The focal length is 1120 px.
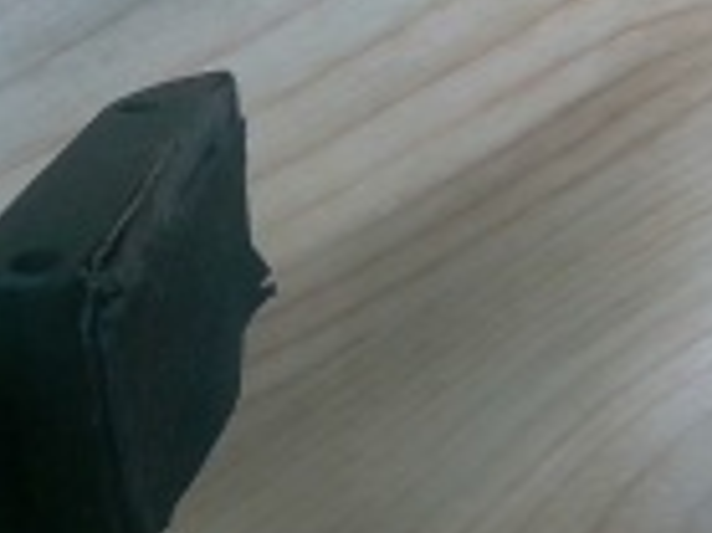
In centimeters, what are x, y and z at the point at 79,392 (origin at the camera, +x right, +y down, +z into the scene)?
(-1.8, 0.8, 7.6)

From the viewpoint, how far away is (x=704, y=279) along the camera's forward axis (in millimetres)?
133

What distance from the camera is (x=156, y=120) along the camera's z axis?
9.9cm

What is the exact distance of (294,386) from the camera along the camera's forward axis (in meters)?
0.14

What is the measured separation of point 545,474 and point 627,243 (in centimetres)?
3.0

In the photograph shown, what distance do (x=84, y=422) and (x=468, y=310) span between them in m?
0.07

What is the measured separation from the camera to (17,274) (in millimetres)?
76

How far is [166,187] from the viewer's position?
89mm

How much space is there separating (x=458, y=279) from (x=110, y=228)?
0.06 metres

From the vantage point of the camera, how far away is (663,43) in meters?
0.13

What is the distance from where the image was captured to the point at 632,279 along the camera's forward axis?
13.4cm

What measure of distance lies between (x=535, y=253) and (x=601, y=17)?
0.098 ft

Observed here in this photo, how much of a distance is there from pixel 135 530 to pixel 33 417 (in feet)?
0.04

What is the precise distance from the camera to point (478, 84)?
0.13m

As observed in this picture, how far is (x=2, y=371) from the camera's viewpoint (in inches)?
3.02

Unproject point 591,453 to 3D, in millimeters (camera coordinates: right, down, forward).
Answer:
(29, 23, 136)

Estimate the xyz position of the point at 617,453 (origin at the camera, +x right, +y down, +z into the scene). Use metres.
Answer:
(0.032, 0.023, 0.136)
